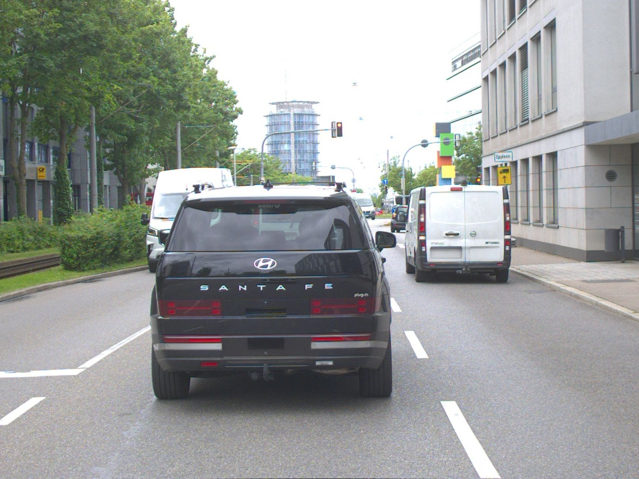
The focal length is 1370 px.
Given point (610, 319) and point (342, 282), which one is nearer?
point (342, 282)

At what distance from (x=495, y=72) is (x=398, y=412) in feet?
147

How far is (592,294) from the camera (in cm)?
2244

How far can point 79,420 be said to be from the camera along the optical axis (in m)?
10.2

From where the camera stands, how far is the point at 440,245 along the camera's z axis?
86.6 feet

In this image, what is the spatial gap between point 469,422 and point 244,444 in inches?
66.6

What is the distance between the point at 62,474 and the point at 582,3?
28107 millimetres

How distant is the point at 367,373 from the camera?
9752mm

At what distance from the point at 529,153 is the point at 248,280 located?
35440 millimetres

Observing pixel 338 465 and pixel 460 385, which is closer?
pixel 338 465

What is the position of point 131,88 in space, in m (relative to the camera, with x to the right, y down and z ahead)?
(-8.94, -7.14, 65.12)

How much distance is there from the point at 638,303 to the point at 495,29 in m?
35.6

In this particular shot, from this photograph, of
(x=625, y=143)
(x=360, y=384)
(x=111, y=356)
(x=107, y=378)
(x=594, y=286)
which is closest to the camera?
(x=360, y=384)

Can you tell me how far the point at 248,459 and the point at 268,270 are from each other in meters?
1.55

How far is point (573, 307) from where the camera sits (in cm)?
2100

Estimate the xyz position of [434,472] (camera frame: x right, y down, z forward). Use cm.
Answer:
(67, 136, 802)

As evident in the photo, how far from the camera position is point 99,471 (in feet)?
26.6

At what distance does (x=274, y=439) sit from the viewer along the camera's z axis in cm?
929

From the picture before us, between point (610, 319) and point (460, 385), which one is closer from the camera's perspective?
point (460, 385)

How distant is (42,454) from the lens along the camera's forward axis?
868cm

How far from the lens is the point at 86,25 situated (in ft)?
162

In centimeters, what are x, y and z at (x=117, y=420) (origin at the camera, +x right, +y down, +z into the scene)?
(-149, 132, 1010)

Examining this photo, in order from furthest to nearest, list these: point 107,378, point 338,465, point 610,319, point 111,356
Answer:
point 610,319, point 111,356, point 107,378, point 338,465
